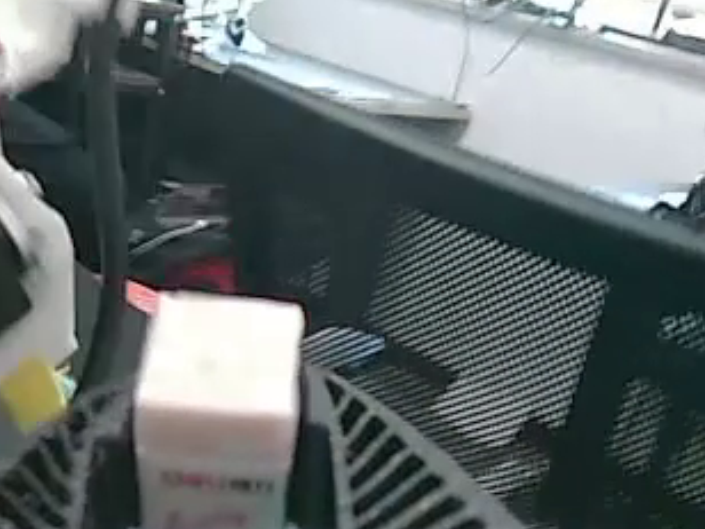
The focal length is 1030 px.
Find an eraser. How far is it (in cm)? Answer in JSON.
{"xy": [216, 470], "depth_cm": 12.1}
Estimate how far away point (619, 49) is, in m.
2.46
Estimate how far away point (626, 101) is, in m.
2.46
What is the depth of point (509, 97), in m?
2.66
